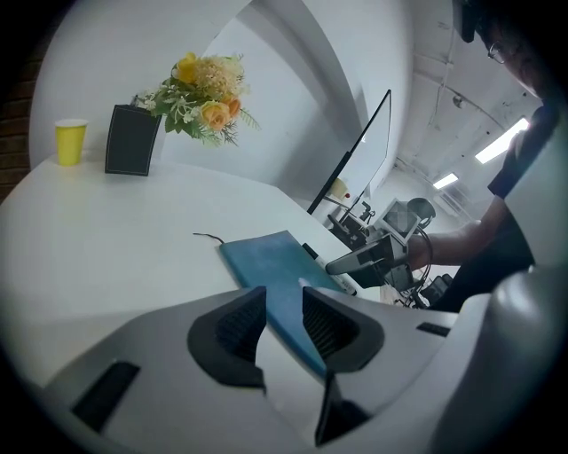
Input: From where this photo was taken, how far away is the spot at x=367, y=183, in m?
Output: About 1.71 m.
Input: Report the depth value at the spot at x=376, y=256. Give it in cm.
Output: Around 20 cm.
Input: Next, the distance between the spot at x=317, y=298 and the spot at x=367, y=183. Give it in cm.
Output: It's about 211 cm.
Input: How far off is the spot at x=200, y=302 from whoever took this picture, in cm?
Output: Close to 7 cm.
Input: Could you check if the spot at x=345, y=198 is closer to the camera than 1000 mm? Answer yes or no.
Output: Yes
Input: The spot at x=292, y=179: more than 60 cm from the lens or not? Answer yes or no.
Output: Yes
